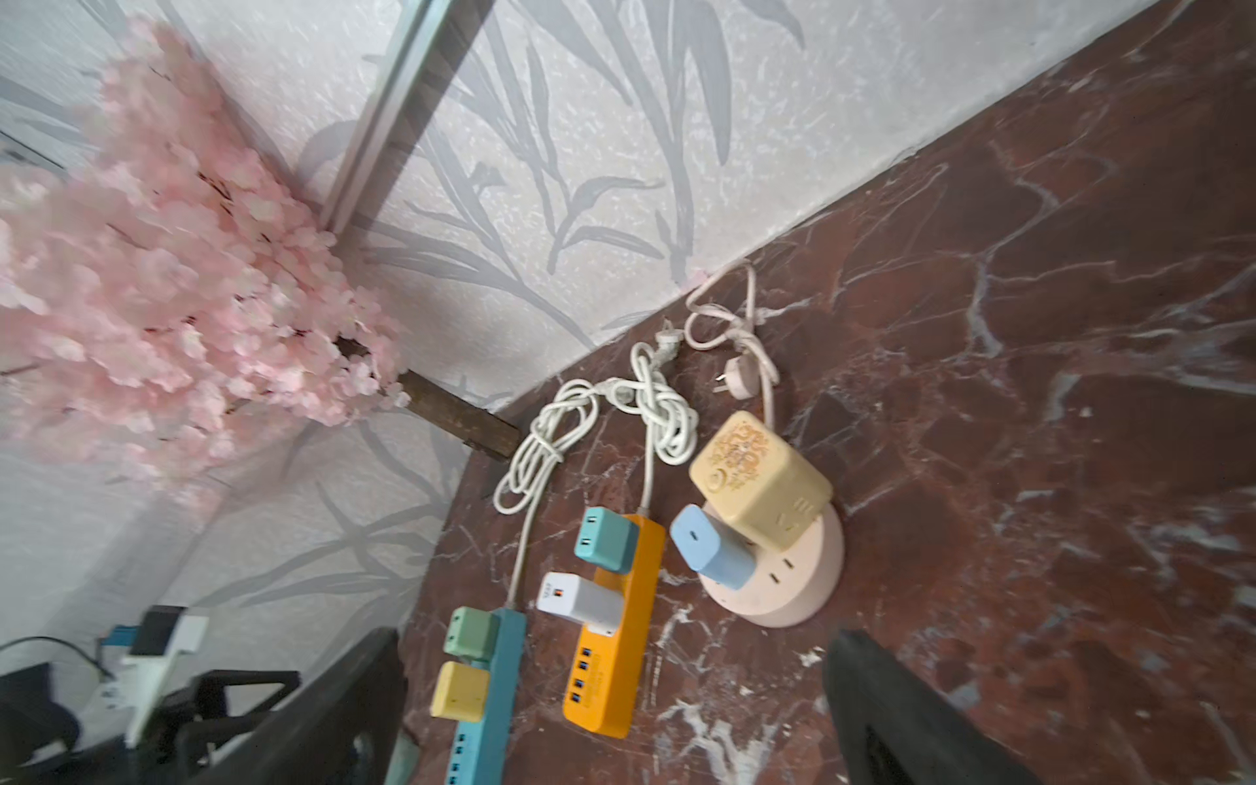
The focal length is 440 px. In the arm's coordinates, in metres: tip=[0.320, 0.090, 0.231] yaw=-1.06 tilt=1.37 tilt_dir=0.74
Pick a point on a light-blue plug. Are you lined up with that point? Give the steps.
Light-blue plug: at (711, 547)
Going straight down, the gripper lands at: (980, 777)
Offset right in the image ≈ -0.075 m
Offset up in the image ≈ 0.106 m
Image right, in the arm's axes = (cos(yaw), sin(yaw)) = (cos(-1.06), sin(-1.06)) = (0.489, -0.872)
Image up, in the arm's axes = (-sin(yaw), cos(yaw)) = (0.872, 0.489)
Move = offset right · image right + offset up · image up = -0.075 · (0.489, -0.872) + 0.106 · (0.872, 0.489) = (0.056, 0.117) m
Goal = tip + move = (0.320, 0.090) + (0.056, 0.117) = (0.376, 0.207) m
Distance to move = √(0.056² + 0.117²) = 0.130 m
Lined up (within 0.02 m)? 0.130 ≥ 0.02, so no
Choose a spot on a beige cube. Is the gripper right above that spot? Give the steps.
Beige cube: at (760, 489)
Going straight down, the gripper lands at: (980, 777)
Offset right in the image ≈ -0.026 m
Offset up in the image ≈ 0.117 m
Image right, in the arm's axes = (cos(yaw), sin(yaw)) = (cos(-1.06), sin(-1.06)) = (0.489, -0.872)
Image up, in the arm's axes = (-sin(yaw), cos(yaw)) = (0.872, 0.489)
Move = offset right · image right + offset up · image up = -0.026 · (0.489, -0.872) + 0.117 · (0.872, 0.489) = (0.089, 0.080) m
Goal = tip + move = (0.320, 0.090) + (0.089, 0.080) = (0.409, 0.170) m
Distance to move = √(0.089² + 0.080²) = 0.120 m
Lined up (within 0.02 m)? 0.120 ≥ 0.02, so no
